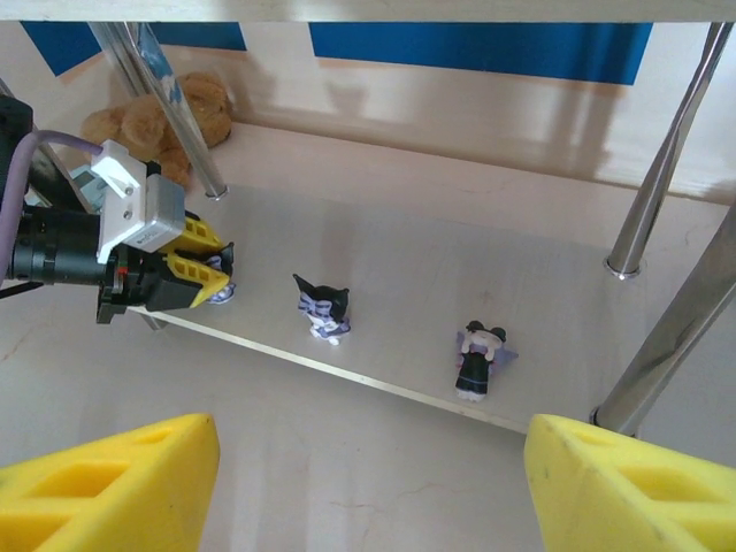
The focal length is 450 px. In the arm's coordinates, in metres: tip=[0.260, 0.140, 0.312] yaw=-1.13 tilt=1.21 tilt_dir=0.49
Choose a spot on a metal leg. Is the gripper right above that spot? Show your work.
Metal leg: at (706, 292)
Where the gripper would land: below the image
Offset right in the image ≈ 0.147 m
Offset up in the image ≈ 0.098 m
Image right, in the arm's axes = (cos(yaw), sin(yaw)) = (cos(-1.13), sin(-1.13)) = (0.427, -0.904)
Image up, in the arm's axes = (-sin(yaw), cos(yaw)) = (0.904, 0.427)
Move = offset right * image right + offset up * image up = 0.147 * (0.427, -0.904) + 0.098 * (0.904, 0.427) = (0.151, -0.091) m
Goal = tip + move = (0.260, 0.140) + (0.151, -0.091) = (0.411, 0.049) m
Distance to move = sqrt(0.151^2 + (-0.091)^2) = 0.176 m
Lined up (within 0.02 m)? 0.176 >= 0.02, so no
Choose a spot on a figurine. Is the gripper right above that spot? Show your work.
Figurine: at (323, 304)
Where the gripper would land: below the image
Offset right in the image ≈ -0.059 m
Offset up in the image ≈ 0.187 m
Image right, in the arm's axes = (cos(yaw), sin(yaw)) = (cos(-1.13), sin(-1.13)) = (0.427, -0.904)
Image up, in the arm's axes = (-sin(yaw), cos(yaw)) = (0.904, 0.427)
Move = offset right * image right + offset up * image up = -0.059 * (0.427, -0.904) + 0.187 * (0.904, 0.427) = (0.144, 0.133) m
Goal = tip + move = (0.260, 0.140) + (0.144, 0.133) = (0.404, 0.273) m
Distance to move = sqrt(0.144^2 + 0.133^2) = 0.196 m
Lined up (within 0.02 m)? 0.196 >= 0.02, so no
